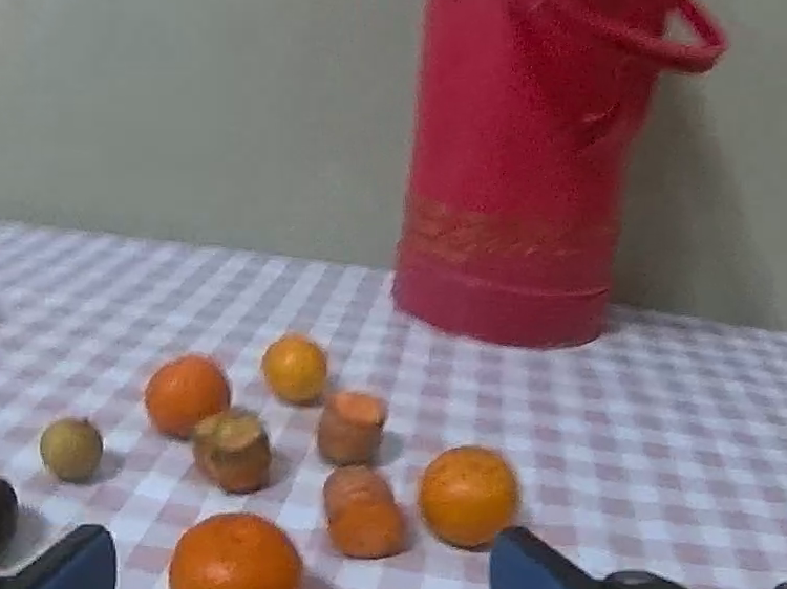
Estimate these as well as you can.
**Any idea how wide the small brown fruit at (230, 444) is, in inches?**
1.2 in.

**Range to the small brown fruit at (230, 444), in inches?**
12.3 in.

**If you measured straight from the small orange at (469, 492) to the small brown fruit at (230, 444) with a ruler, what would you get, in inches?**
3.8 in.

